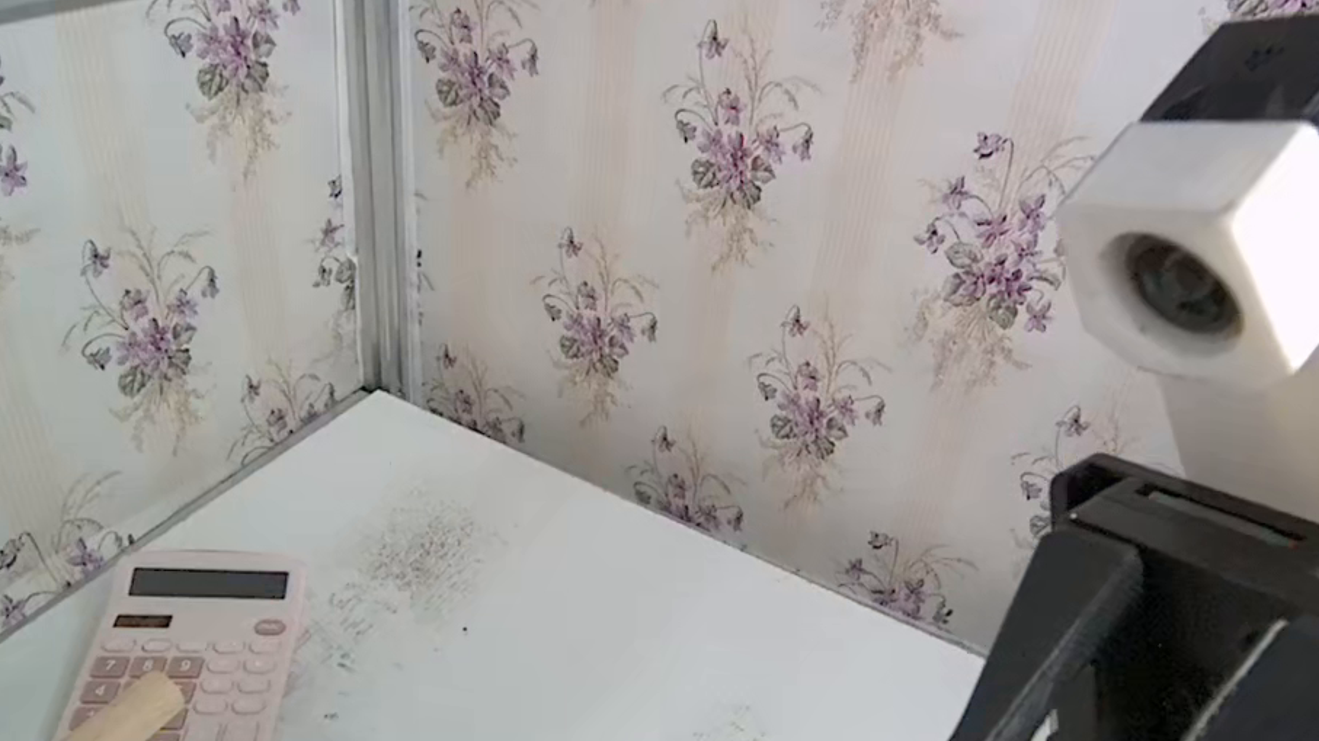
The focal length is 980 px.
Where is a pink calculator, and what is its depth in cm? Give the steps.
Location: (204, 613)
Endpoints: (95, 639), (286, 687)
Size in the image = √((286 - 95)² + (687 - 639)²) = 197 px
True size ≈ 12.5 cm
Distance = focal length × true size / size in the image = 980 × 12.5 / 197 = 62.2 cm
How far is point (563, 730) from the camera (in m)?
0.670
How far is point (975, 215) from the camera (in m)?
0.713
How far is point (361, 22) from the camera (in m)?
0.788
